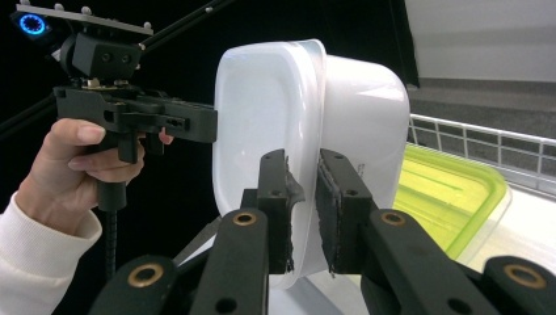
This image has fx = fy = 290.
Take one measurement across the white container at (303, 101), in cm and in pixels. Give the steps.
True span ≈ 11.1 cm
Edges: (305, 274), (314, 39)
Apparent span = √((314 - 305)² + (274 - 39)²) = 235 px
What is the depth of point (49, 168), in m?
0.23
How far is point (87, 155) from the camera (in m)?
0.24
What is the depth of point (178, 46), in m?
1.09
